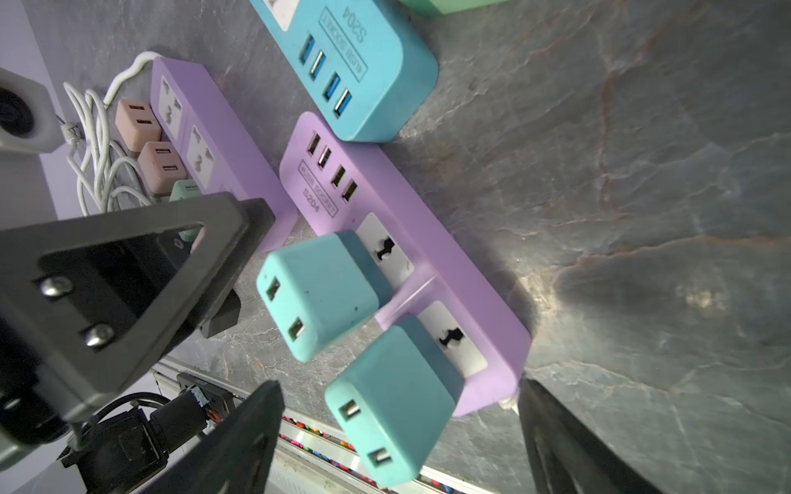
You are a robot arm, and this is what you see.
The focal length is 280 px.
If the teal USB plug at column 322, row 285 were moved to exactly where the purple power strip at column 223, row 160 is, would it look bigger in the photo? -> No
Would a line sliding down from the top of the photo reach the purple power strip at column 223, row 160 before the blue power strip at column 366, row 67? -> No
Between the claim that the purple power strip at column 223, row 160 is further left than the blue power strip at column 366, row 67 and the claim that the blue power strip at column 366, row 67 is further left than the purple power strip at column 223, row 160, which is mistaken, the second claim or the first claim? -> The second claim
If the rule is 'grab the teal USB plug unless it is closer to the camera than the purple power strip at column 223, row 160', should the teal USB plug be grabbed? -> No
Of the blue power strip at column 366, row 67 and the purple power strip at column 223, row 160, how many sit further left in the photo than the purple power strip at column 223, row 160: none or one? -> None
